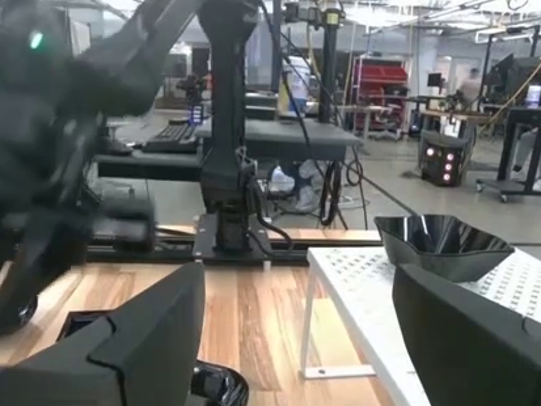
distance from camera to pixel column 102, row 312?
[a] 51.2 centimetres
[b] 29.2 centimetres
a

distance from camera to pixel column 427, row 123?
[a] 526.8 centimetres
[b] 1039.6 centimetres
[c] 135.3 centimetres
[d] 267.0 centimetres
a

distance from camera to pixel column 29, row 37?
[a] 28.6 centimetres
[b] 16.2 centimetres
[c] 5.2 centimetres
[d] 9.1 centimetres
a

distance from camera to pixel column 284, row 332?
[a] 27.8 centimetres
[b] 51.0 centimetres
b

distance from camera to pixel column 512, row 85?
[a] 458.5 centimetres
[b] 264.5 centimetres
a

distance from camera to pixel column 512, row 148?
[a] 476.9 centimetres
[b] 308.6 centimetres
a

